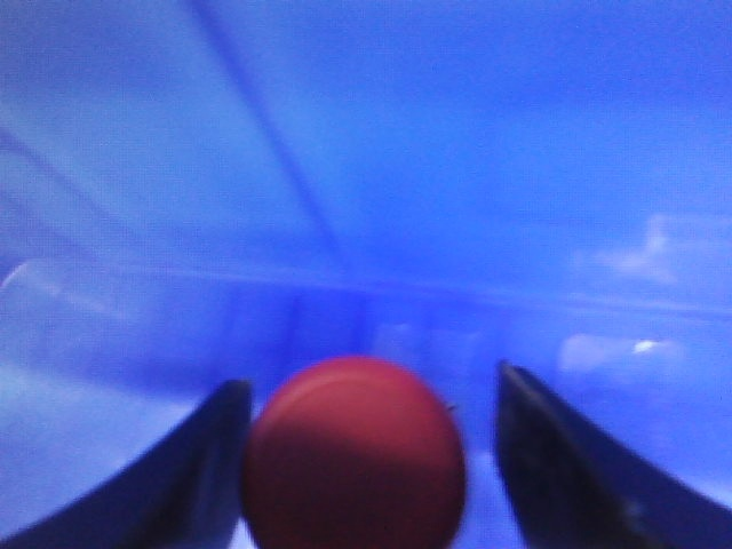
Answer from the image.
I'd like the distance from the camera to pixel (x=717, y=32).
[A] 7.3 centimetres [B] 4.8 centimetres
[A] 7.3 centimetres

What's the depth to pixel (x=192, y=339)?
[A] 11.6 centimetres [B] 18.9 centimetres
[B] 18.9 centimetres

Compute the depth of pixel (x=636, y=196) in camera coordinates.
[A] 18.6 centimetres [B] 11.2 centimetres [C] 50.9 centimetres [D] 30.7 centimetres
[B] 11.2 centimetres

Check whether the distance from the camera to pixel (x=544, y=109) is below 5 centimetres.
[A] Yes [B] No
[B] No

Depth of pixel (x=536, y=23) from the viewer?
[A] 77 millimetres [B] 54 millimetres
[A] 77 millimetres

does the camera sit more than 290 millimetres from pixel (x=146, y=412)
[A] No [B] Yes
[A] No

